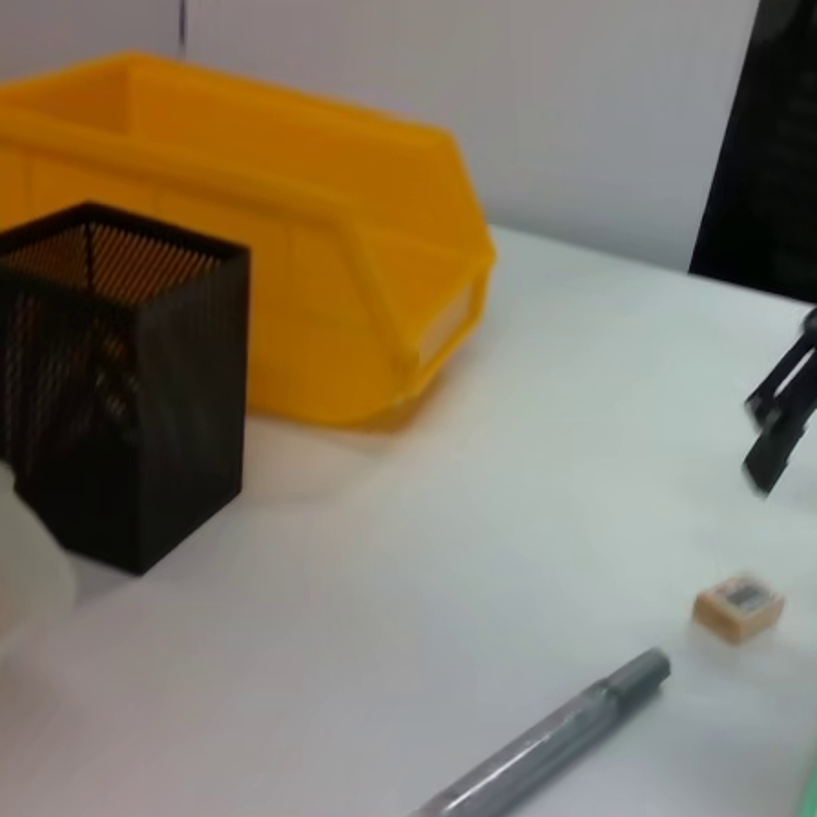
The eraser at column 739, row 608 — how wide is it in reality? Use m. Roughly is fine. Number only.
0.03

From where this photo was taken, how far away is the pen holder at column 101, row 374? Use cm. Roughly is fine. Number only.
37

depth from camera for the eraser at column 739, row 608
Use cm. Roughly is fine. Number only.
43

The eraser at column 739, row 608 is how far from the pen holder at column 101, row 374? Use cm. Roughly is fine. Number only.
25

